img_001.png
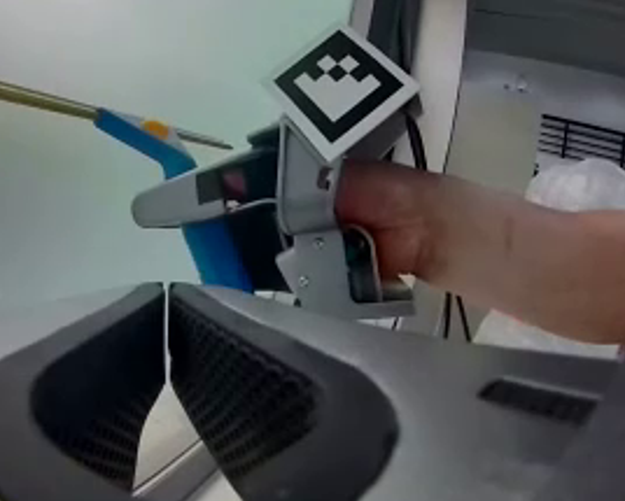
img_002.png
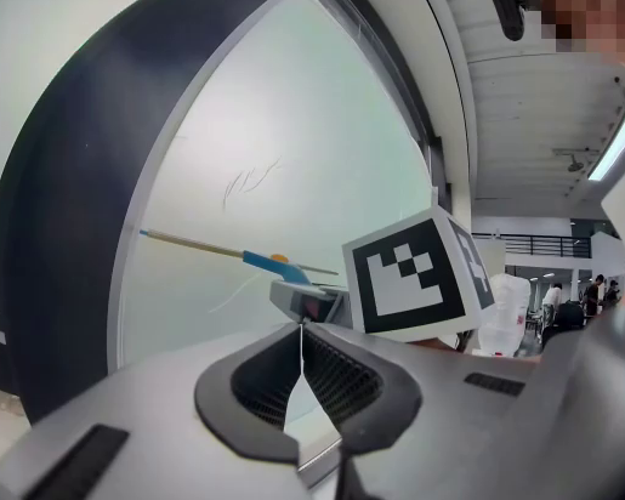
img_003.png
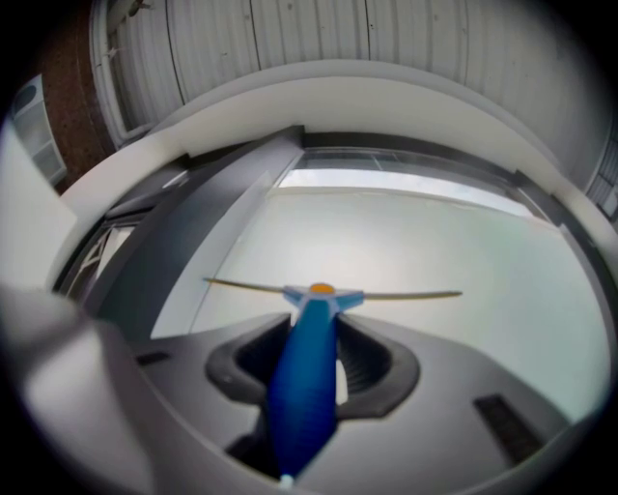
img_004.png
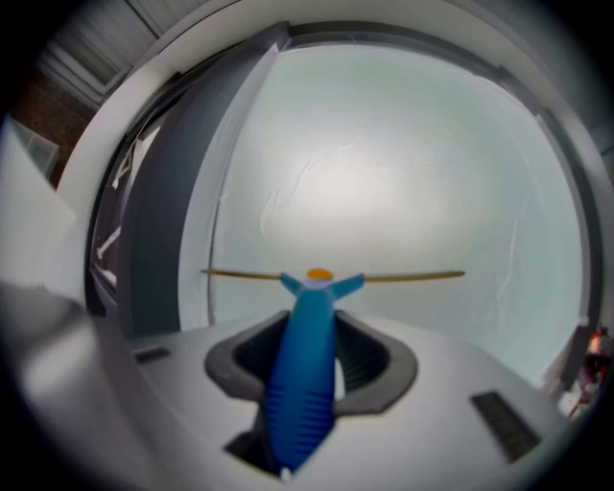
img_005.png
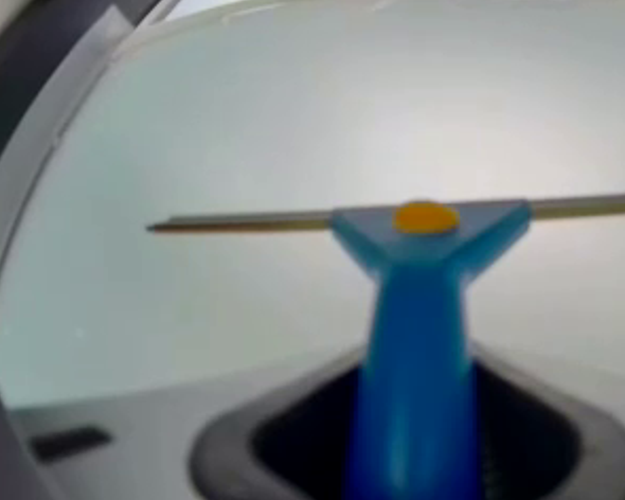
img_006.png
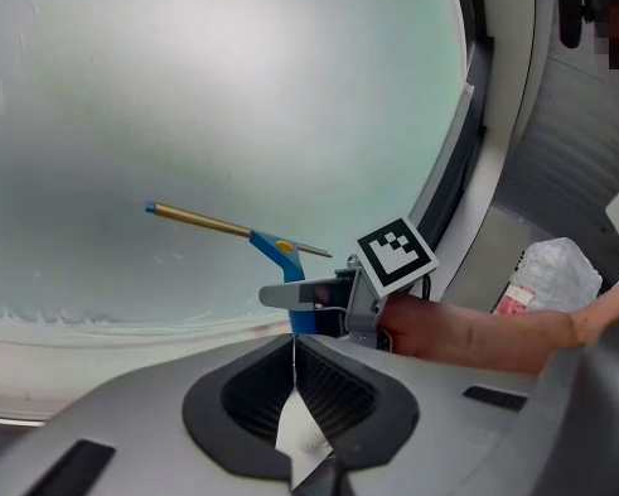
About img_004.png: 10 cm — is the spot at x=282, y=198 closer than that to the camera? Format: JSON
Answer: {"answer": false}
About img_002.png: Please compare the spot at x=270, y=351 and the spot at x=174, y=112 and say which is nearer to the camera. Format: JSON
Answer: {"answer": "spot at x=270, y=351"}
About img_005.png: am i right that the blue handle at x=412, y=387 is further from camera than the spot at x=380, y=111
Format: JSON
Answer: {"answer": false}
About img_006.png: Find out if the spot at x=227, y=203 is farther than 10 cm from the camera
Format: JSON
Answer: {"answer": true}
